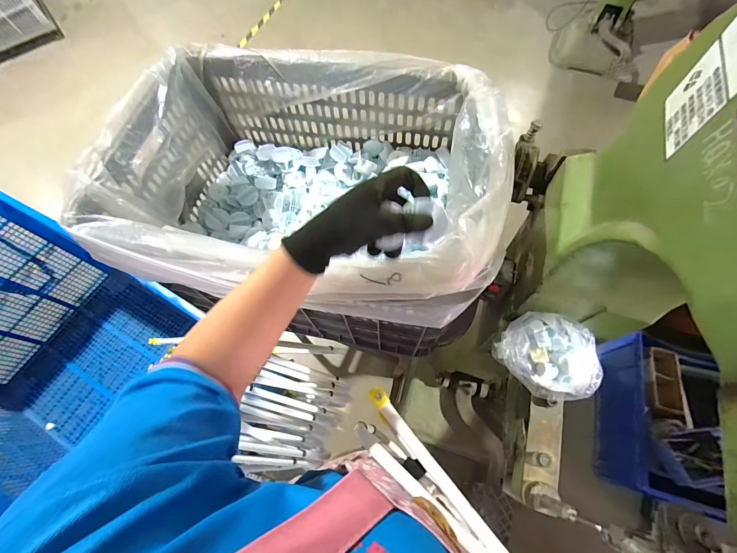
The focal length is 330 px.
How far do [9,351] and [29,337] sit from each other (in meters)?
0.073

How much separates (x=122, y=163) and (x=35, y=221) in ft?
3.163

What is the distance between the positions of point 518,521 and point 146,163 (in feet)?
5.192

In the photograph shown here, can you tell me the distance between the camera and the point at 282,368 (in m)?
0.847

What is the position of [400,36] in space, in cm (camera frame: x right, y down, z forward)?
(21.2, -160.1, 219.1)

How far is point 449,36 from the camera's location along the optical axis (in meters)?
2.286

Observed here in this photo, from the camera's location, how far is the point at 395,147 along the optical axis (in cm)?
73.2

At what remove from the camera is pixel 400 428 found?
42.4cm

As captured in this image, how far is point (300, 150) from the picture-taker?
2.572 feet

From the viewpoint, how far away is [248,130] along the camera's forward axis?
772 millimetres

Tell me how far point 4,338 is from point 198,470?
1.725 m

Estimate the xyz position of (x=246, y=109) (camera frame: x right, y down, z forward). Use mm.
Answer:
(-268, -367, 724)

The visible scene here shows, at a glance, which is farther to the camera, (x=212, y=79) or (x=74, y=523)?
(x=212, y=79)

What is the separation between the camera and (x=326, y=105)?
67.0 cm

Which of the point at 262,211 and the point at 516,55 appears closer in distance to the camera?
the point at 262,211

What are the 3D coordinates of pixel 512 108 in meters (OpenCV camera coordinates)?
(0.903, -1.055, 2.057)

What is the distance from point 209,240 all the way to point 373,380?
3.524 feet

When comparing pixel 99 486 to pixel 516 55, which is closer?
pixel 99 486

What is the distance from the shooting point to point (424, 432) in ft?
4.077

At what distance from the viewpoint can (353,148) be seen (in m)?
0.754

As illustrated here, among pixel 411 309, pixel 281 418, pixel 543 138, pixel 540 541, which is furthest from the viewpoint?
pixel 543 138

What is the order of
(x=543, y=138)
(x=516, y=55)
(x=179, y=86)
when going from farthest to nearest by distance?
(x=516, y=55) > (x=543, y=138) > (x=179, y=86)

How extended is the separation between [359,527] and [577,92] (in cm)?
263.1
